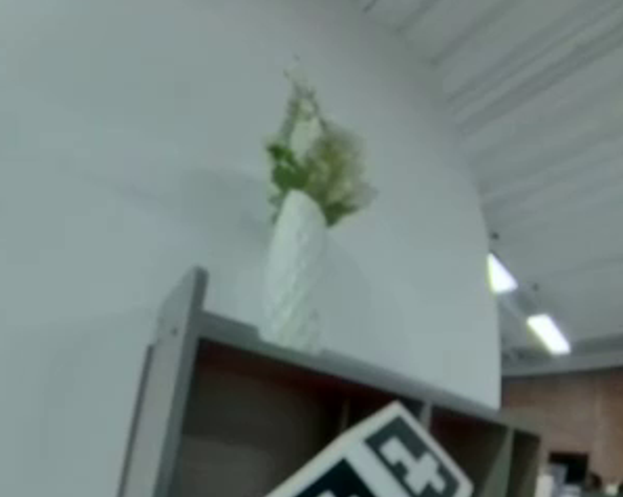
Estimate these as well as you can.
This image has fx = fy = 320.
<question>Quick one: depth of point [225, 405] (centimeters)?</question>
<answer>It's 34.1 cm away.</answer>
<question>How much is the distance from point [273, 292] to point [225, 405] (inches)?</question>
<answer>That's roughly 6.1 in.</answer>
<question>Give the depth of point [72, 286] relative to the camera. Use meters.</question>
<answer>Depth: 0.281 m.</answer>
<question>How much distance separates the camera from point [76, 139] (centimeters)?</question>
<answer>35.9 cm from the camera.</answer>
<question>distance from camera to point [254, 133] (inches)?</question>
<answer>Depth: 22.5 in.</answer>
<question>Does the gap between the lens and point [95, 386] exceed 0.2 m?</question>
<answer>Yep</answer>
